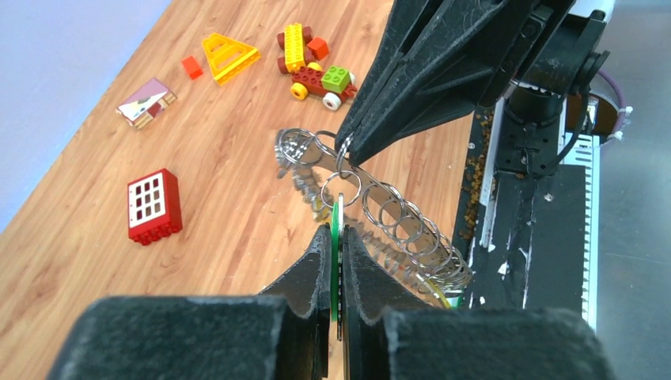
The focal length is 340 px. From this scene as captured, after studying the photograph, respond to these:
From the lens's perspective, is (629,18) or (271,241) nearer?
(271,241)

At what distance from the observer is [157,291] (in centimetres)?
45.8

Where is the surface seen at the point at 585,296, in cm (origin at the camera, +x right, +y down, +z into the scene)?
(25.5, 10.8, 35.4)

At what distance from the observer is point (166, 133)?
23.34 inches

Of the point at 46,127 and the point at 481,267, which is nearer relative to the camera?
the point at 481,267

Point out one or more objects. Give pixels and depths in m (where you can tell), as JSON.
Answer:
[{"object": "keyring", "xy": [376, 190]}, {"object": "green-headed key", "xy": [336, 218], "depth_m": 0.137}]

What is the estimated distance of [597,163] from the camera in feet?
1.369

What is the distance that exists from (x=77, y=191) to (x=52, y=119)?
0.157 m

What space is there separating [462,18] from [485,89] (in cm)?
5.1

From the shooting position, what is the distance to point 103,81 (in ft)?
2.249

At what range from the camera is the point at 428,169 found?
46.1 cm

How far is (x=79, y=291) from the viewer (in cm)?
48.3

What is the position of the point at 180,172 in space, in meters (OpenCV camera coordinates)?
(-0.257, -0.032, 0.545)

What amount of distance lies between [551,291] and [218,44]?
69.2 centimetres

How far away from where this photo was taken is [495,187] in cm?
43.3

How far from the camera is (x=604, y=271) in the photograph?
14.23 inches

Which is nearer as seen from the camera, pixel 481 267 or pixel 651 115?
pixel 481 267

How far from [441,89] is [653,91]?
48.0 cm
